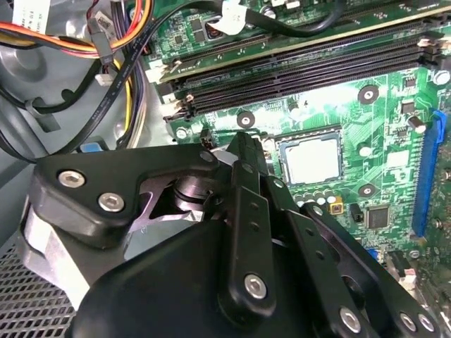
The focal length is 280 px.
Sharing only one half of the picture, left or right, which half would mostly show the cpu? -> right
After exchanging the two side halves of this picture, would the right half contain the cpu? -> no
